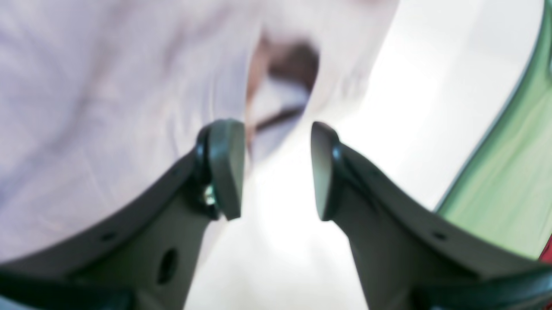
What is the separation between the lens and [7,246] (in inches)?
5.88

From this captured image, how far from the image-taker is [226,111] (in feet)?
0.567

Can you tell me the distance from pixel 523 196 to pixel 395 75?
294mm

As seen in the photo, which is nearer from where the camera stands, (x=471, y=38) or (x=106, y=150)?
(x=106, y=150)

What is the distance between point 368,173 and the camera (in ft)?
0.260

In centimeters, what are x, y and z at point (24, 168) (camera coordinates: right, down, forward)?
(-15.6, 0.8, 14.3)

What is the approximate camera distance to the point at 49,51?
0.135 meters

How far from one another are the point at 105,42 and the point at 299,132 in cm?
14.1

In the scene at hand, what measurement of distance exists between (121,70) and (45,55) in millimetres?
39

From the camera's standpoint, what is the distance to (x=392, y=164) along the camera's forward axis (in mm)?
233

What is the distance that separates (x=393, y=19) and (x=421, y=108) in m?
0.087

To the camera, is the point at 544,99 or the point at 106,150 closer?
the point at 106,150

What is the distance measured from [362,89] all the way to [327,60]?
1.58 inches

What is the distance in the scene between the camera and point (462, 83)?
23.5 cm

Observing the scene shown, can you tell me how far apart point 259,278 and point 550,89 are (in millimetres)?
407

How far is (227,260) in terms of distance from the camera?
8.00 inches

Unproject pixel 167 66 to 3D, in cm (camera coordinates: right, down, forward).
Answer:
(-7.1, -5.8, 15.3)

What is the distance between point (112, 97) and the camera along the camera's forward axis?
150 mm

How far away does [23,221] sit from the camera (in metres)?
0.149

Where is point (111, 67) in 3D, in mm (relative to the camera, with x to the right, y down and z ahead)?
(-102, -54, 145)
